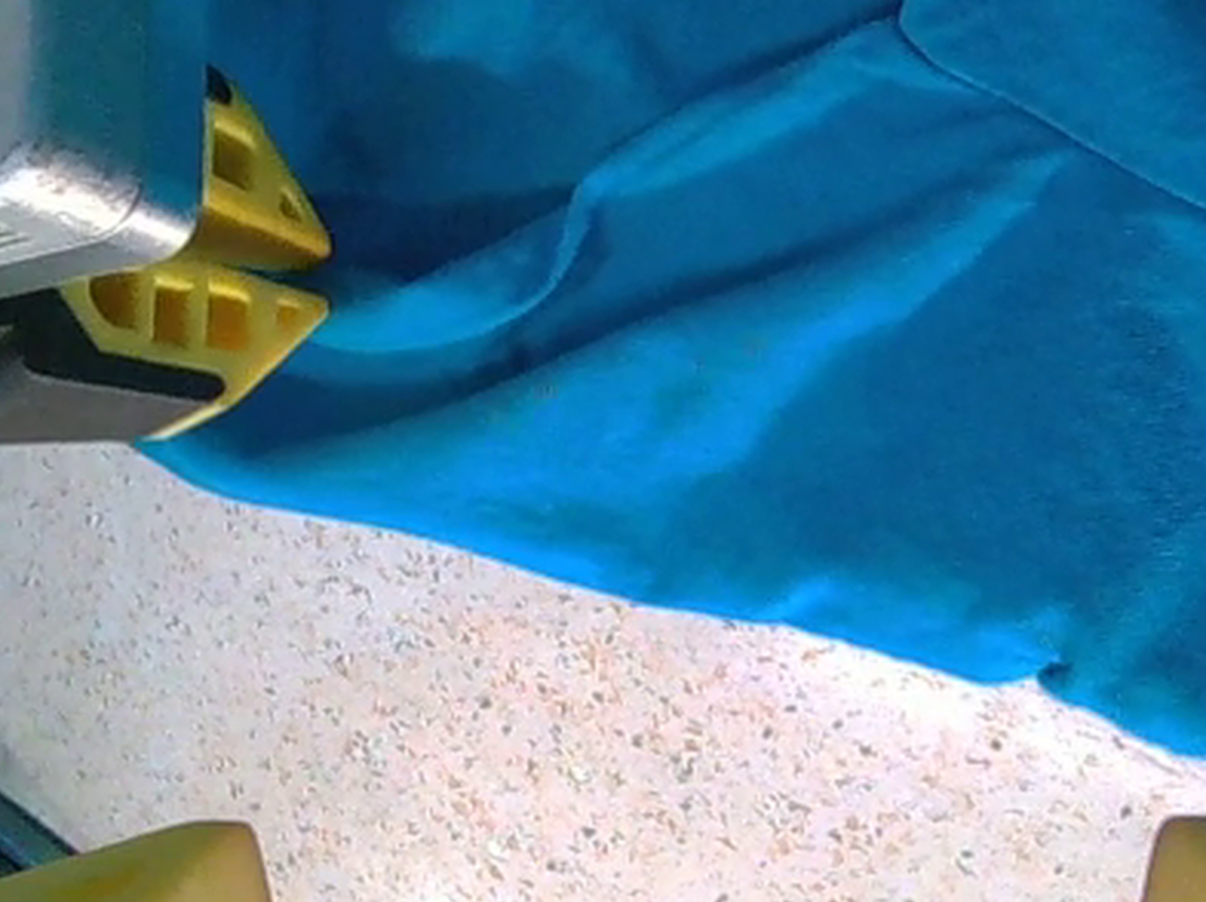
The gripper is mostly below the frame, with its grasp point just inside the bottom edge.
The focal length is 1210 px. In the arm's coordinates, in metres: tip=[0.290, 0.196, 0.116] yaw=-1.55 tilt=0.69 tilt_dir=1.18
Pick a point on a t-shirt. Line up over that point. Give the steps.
T-shirt: at (1173, 148)
Spot straight below the gripper: (1110, 576)
Offset right in the image ≈ 0.003 m
Offset up in the image ≈ 0.058 m
Image right, in the arm's axes = (cos(yaw), sin(yaw)) = (cos(-1.55), sin(-1.55)) = (0.021, -1.000)
Image up, in the arm's axes = (-sin(yaw), cos(yaw)) = (1.000, 0.021)
Move = offset right × image right + offset up × image up = 0.003 × (0.021, -1.000) + 0.058 × (1.000, 0.021) = (0.058, -0.002) m
New position = tip + move = (0.290, 0.196) + (0.058, -0.002) = (0.348, 0.194) m
Length of the move = √(0.058² + (-0.002)²) = 0.058 m
Lined up before moving (within 0.02 m)? 0.058 ≥ 0.02, so no
